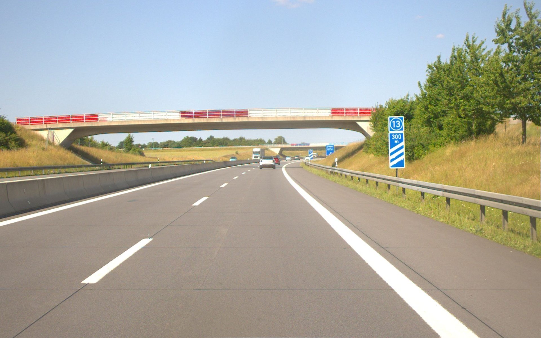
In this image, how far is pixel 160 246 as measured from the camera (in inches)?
623

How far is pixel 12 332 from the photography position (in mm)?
8228

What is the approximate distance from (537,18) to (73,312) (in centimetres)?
4271

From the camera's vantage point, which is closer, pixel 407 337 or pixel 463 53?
pixel 407 337

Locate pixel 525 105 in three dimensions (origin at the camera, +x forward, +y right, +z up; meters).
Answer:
(48.94, 13.00, 3.02)

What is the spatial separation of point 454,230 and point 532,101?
28638mm

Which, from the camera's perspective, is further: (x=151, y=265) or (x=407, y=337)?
(x=151, y=265)

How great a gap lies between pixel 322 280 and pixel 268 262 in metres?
2.01

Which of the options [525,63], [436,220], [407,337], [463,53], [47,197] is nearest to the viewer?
[407,337]

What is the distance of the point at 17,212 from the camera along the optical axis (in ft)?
80.3

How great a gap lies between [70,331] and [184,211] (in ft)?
56.0

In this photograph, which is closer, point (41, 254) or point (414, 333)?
point (414, 333)

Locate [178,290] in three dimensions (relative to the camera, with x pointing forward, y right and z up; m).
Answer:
(10.76, -1.00, -1.38)

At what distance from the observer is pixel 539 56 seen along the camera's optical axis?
1831 inches

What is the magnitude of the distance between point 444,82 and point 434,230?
43.1 meters

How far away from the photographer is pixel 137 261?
13.5 metres

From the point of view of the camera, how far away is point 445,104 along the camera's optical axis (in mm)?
62137

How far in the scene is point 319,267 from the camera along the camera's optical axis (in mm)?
12969

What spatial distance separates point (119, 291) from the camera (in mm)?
10695

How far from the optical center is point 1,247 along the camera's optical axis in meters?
15.7

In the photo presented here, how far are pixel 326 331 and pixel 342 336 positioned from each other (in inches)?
10.0

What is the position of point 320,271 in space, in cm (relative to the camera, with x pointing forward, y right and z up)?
(1251, 67, -136)

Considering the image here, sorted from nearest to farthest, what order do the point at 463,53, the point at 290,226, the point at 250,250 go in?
the point at 250,250 → the point at 290,226 → the point at 463,53
